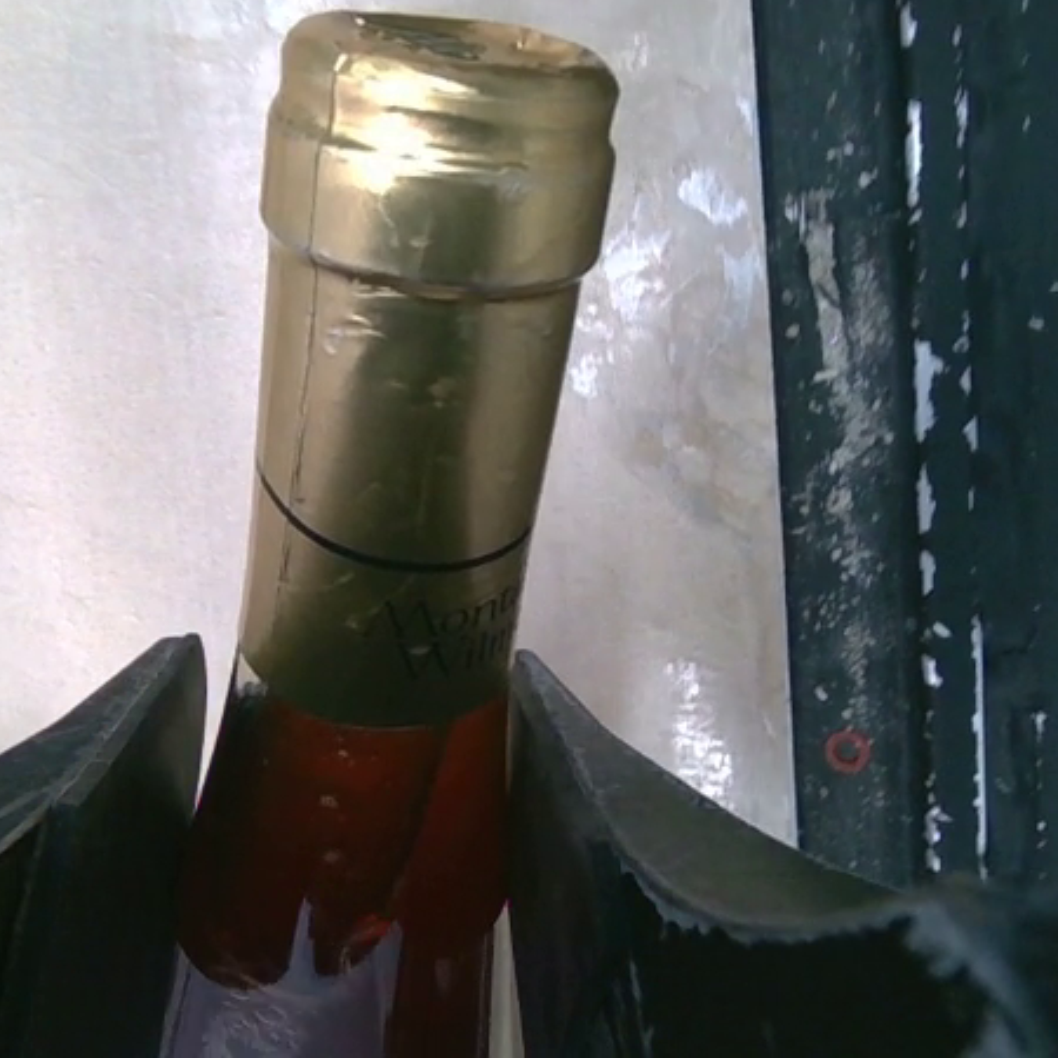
The range from the camera to the gold foil cap at 443,116 is 2.9 in.
From the gold foil cap at 443,116 to the wine bottle at 436,193 it is 0.2 in.
The gold foil cap at 443,116 measures 1.1 in across.
